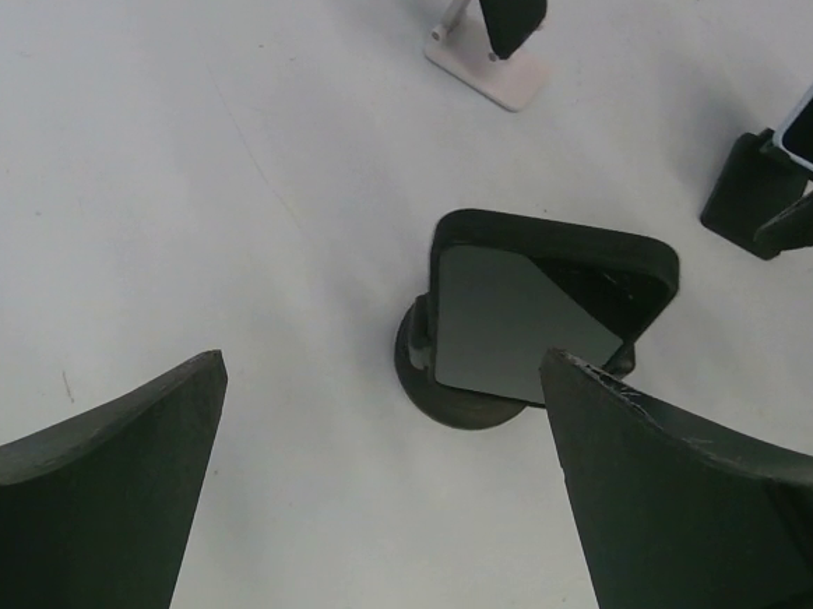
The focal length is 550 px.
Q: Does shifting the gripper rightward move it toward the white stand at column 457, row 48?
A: yes
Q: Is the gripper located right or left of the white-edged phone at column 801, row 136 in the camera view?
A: left
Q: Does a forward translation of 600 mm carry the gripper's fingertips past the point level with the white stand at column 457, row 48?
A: yes
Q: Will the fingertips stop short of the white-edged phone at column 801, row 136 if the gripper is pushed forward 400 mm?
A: no
